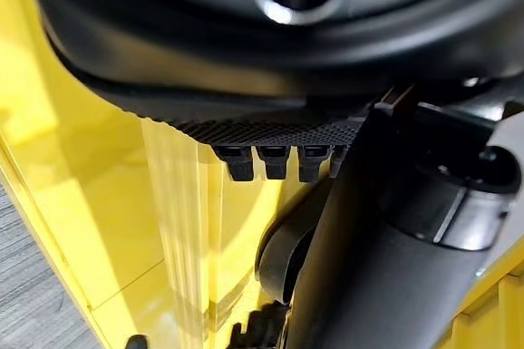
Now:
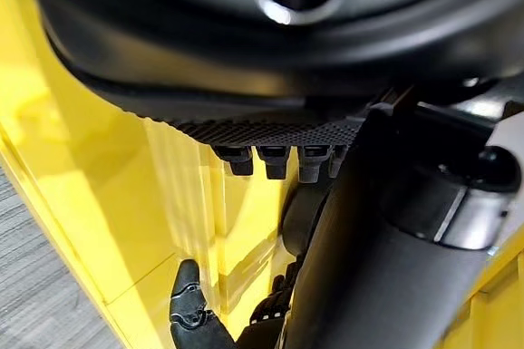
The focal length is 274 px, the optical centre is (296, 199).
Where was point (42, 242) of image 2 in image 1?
[29, 243]
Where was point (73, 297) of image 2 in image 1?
[57, 299]
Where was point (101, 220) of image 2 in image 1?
[91, 224]
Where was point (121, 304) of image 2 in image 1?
[105, 309]
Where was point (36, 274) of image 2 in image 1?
[20, 274]
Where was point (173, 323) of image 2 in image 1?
moved
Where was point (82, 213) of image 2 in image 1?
[72, 217]
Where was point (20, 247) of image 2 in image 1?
[5, 247]
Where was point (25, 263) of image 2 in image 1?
[10, 263]
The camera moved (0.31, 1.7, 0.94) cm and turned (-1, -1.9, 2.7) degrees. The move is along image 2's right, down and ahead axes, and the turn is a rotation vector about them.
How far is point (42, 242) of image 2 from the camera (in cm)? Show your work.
Match in image 1: (29, 243)
Lens distortion: small
Corrected for the turn = (29, 243) rotated by (1, 1.9, -2.7) degrees = (49, 249)
Parallax in x = 49 - 42 = 7 px, too small to triangulate
Depth by eye: about 63.8 cm
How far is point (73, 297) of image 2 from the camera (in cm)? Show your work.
Match in image 1: (57, 299)
Lens distortion: small
Corrected for the turn = (57, 299) rotated by (1, 1.9, -2.7) degrees = (79, 302)
Parallax in x = 79 - 73 = 6 px, too small to triangulate
Depth by eye: about 74.0 cm
